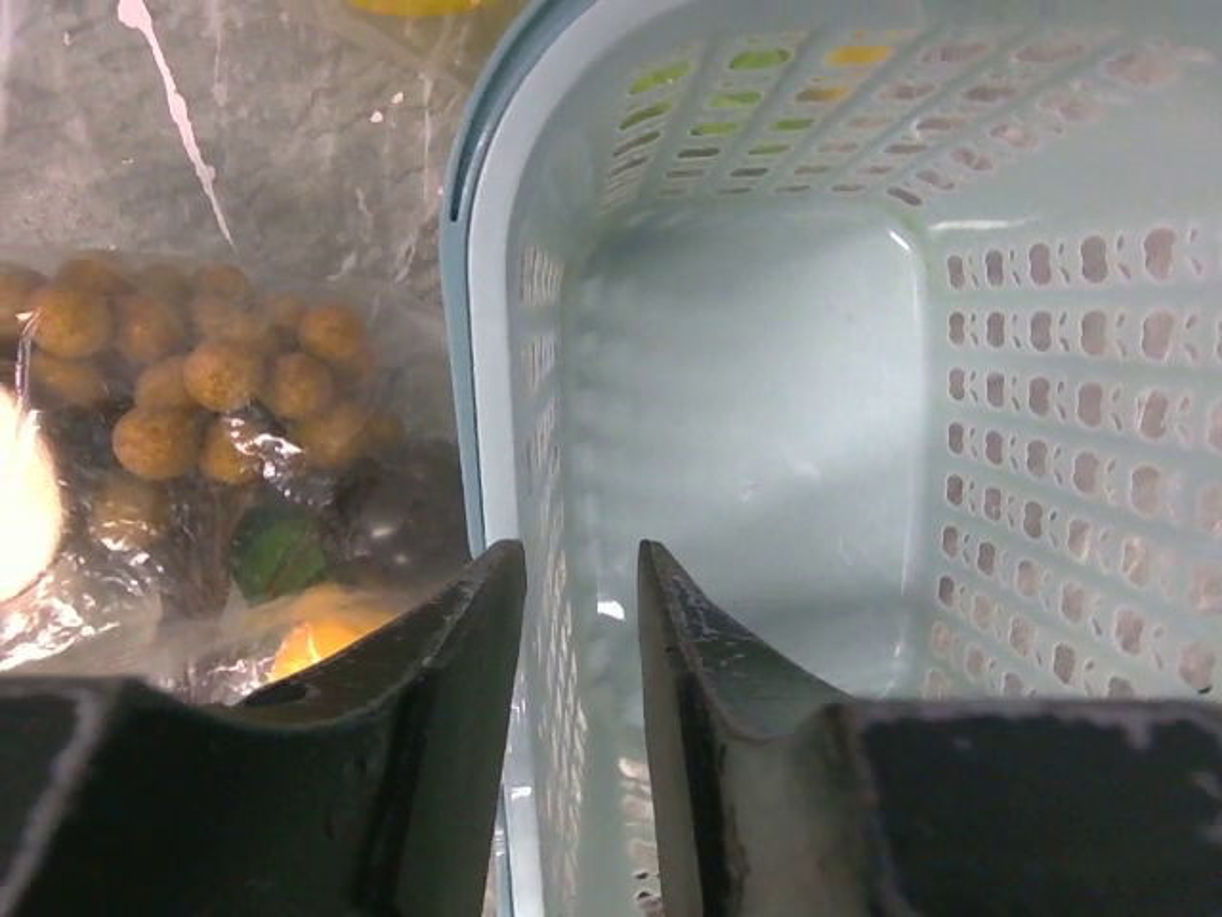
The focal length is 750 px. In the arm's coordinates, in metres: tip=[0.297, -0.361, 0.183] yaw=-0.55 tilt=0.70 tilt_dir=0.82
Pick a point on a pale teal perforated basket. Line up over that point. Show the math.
Pale teal perforated basket: at (833, 295)
Where the gripper would land: (556, 437)
Gap right in the image ≈ 0.118 m
Gap up in the image ≈ 0.057 m
Image right, in the arm's axes = (cos(yaw), sin(yaw)) = (cos(-0.55), sin(-0.55)) = (0.853, -0.523)
Image up, in the arm's axes = (-sin(yaw), cos(yaw)) = (0.523, 0.853)
Move = gap right * image right + gap up * image up = 0.118 * (0.853, -0.523) + 0.057 * (0.523, 0.853) = (0.130, -0.013) m
Goal = tip + move = (0.297, -0.361) + (0.130, -0.013) = (0.427, -0.374) m
Distance to move = sqrt(0.130^2 + (-0.013)^2) = 0.131 m
Lined up to begin with (within 0.02 m)? 0.131 >= 0.02, so no
